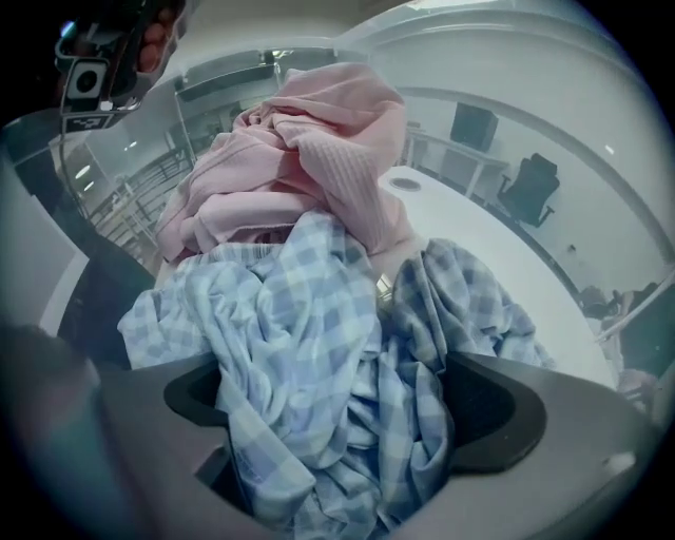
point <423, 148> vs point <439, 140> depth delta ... 0.97 m
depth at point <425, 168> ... 2.41 m
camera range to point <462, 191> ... 1.97 m
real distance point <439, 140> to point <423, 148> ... 1.35 m
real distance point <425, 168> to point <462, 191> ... 0.85 m
